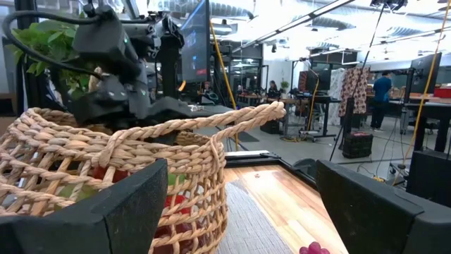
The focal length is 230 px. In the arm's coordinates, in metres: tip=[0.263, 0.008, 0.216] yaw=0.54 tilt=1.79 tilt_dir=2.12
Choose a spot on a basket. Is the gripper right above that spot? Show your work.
Basket: at (46, 144)
Spot straight below the gripper: below the image
Error right in the image ≈ -0.171 m
Error up in the image ≈ 0.094 m
Image right, in the arm's axes = (cos(yaw), sin(yaw)) = (cos(0.54), sin(0.54)) = (0.858, 0.514)
Image up, in the arm's axes = (-sin(yaw), cos(yaw)) = (-0.514, 0.858)
Move = error right · image right + error up · image up = -0.171 · (0.858, 0.514) + 0.094 · (-0.514, 0.858) = (-0.195, -0.007) m
Goal = tip + move = (0.263, 0.008) + (-0.195, -0.007) = (0.068, 0.001) m
Distance to move = √((-0.195)² + (-0.007)²) = 0.195 m
Lined up (within 0.02 m)? 0.195 ≥ 0.02, so no
